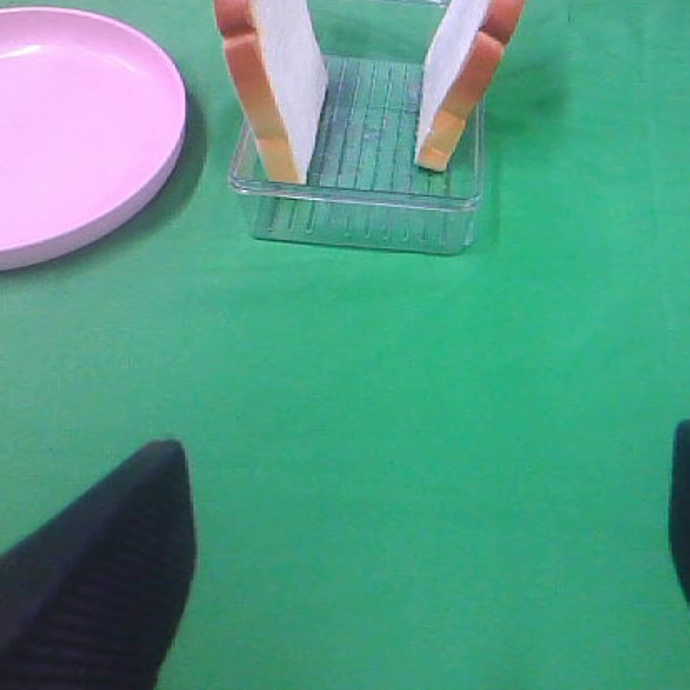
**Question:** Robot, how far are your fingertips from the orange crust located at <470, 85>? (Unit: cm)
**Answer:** 36.3 cm.

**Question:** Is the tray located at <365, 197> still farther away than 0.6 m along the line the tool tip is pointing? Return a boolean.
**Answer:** False

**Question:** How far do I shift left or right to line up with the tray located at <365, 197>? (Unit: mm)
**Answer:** Left 21 mm.

